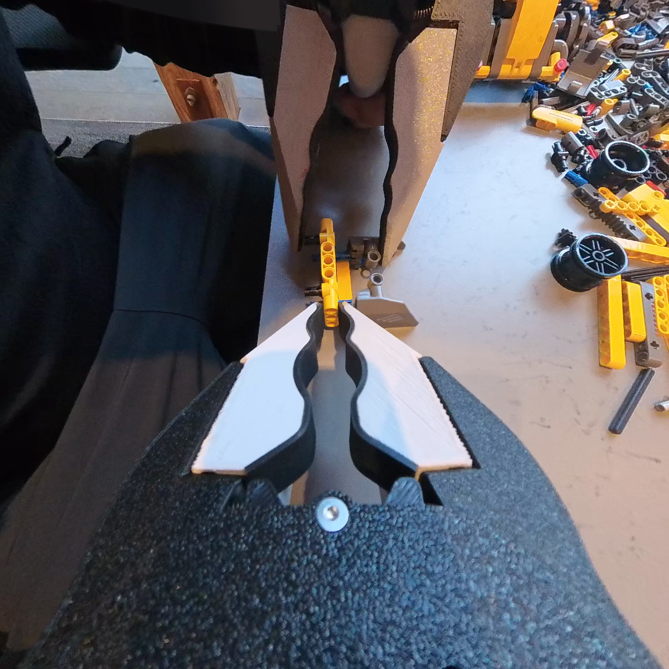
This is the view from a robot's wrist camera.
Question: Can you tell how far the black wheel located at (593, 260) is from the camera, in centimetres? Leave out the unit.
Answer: 16.9

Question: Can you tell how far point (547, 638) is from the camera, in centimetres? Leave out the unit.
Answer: 3.9

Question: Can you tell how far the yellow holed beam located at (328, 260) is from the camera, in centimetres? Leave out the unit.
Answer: 15.1

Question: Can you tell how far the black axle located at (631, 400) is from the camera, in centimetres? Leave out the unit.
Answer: 15.6

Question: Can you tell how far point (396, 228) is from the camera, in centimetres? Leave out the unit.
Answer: 15.0

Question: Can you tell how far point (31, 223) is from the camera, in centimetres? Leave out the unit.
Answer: 18.3

